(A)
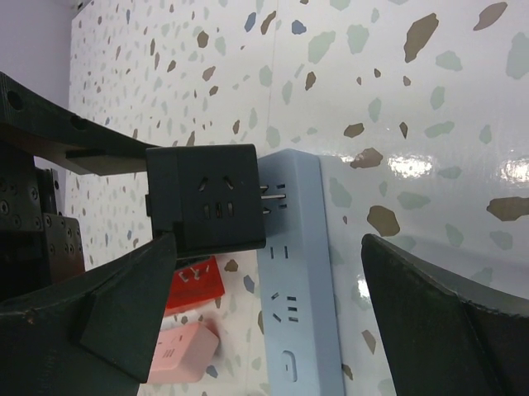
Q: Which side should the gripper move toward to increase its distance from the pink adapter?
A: right
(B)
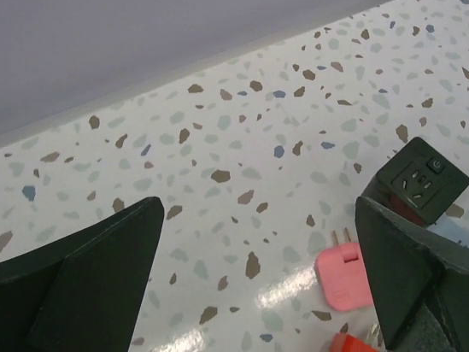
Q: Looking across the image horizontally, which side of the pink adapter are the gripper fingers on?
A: left
